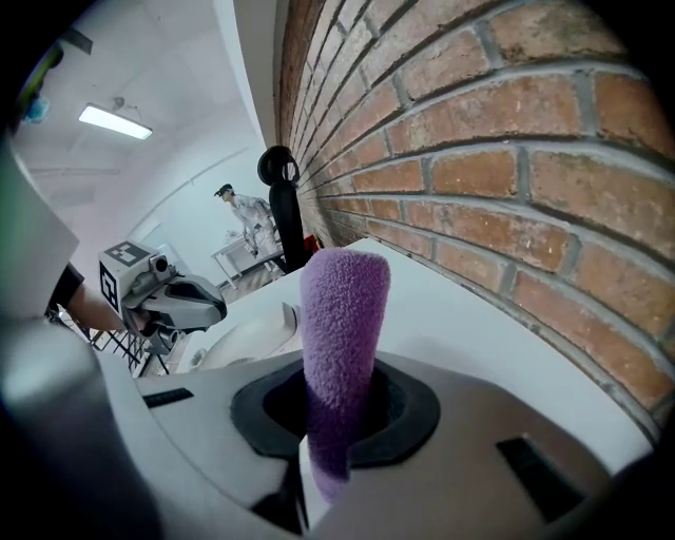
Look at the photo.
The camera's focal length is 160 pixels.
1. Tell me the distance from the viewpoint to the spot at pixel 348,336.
64 mm
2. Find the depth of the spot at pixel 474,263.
174 mm
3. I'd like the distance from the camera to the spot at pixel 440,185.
171 mm
